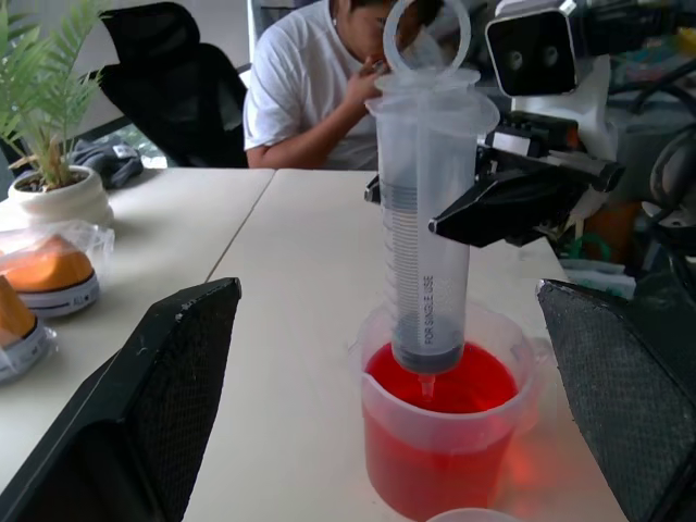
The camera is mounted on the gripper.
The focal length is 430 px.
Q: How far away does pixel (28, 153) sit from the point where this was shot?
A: 18.0 in.
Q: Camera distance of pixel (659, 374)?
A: 2.4 in.
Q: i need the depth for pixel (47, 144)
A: 18.0 in.
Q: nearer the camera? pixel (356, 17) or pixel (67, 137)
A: Pixel (67, 137).
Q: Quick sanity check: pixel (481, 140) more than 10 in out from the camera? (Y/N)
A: N.
